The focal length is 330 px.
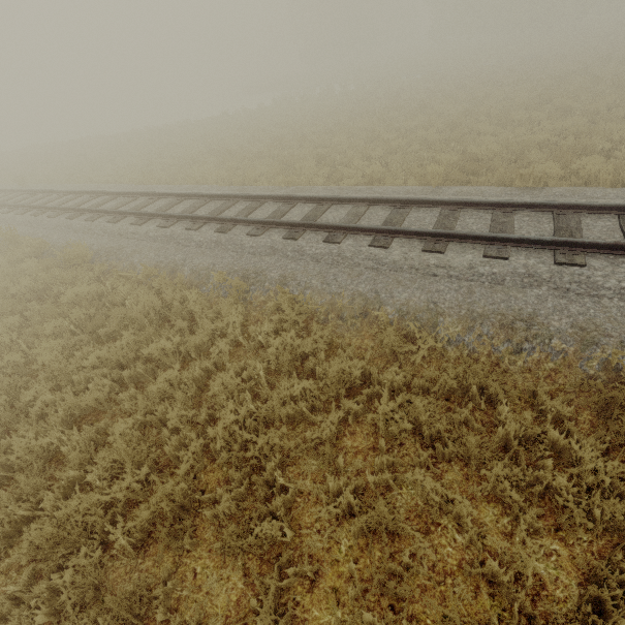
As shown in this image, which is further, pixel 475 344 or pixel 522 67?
pixel 522 67

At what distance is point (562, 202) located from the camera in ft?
21.7

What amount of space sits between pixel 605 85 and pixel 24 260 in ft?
80.8

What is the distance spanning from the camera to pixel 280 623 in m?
2.90

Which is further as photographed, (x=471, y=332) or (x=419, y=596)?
(x=471, y=332)

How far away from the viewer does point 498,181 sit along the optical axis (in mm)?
9287

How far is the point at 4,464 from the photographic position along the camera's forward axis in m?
4.82

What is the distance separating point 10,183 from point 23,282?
1762cm

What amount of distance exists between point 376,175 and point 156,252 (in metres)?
7.15

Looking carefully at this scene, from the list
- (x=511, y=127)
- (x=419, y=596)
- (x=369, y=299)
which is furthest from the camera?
(x=511, y=127)

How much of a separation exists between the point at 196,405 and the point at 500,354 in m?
4.76

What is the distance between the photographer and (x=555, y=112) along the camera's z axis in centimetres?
1341

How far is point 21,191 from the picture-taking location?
53.2 feet

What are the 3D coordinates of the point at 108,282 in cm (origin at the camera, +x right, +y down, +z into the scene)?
(-493, -72, 800)

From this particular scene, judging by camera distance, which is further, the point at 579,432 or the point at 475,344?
the point at 475,344

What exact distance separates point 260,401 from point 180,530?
195cm

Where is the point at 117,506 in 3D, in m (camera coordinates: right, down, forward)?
(-2.49, 2.48, 4.21)

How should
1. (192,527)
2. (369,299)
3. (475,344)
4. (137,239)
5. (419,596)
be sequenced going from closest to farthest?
1. (419,596)
2. (192,527)
3. (475,344)
4. (369,299)
5. (137,239)

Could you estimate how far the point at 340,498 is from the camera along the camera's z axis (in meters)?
3.61

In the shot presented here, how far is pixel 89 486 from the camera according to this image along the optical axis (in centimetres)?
457

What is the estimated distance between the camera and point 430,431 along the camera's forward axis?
4.10m

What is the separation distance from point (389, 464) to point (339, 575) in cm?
127

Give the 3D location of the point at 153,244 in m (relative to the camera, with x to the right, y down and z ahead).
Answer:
(-4.47, -1.91, 9.29)
